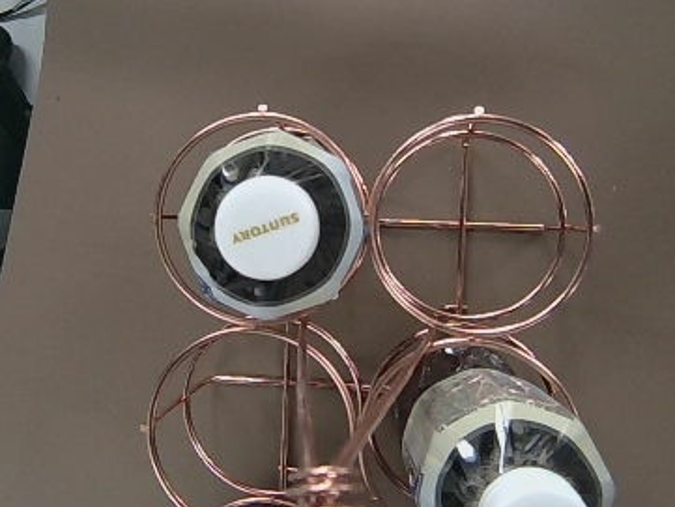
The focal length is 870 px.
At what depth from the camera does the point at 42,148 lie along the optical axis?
47.0 cm

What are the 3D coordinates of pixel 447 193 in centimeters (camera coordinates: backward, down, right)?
(-45.7, -3.1, 5.7)

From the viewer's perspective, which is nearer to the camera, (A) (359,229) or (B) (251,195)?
(B) (251,195)

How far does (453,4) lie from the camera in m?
0.454

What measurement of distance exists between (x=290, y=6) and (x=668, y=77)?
0.195 metres

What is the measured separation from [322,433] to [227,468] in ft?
0.182

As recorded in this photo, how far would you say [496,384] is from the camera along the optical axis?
1.017 feet

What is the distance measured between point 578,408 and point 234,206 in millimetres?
275

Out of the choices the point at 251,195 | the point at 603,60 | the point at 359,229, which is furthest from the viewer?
the point at 603,60

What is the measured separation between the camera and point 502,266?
0.456 meters

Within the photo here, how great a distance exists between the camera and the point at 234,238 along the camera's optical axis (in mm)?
247

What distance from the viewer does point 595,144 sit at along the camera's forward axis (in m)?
0.451

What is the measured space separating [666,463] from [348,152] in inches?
8.82

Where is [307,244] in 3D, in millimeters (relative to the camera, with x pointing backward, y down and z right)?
(-250, -3, -9)

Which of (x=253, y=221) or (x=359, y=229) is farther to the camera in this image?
(x=359, y=229)

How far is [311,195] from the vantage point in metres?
0.267

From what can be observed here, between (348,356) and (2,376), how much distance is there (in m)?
0.194

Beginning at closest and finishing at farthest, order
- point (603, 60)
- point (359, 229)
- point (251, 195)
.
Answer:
point (251, 195) < point (359, 229) < point (603, 60)

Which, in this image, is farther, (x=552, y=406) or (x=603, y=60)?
(x=603, y=60)

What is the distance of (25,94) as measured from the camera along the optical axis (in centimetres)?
55.1

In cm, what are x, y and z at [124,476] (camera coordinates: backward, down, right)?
(-47.2, 12.2, -11.7)

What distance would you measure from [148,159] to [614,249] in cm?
24.7

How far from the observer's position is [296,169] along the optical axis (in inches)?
10.65
